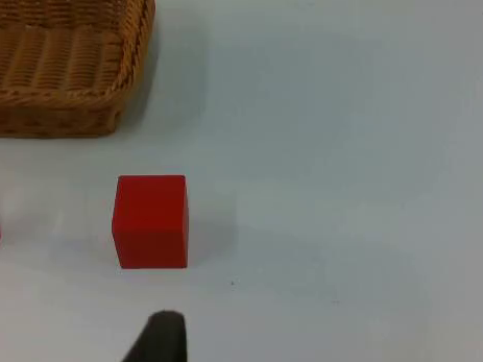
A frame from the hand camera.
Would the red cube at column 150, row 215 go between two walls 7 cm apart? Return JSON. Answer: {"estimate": true}
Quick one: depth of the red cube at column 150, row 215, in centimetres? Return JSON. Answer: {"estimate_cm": 42.2}
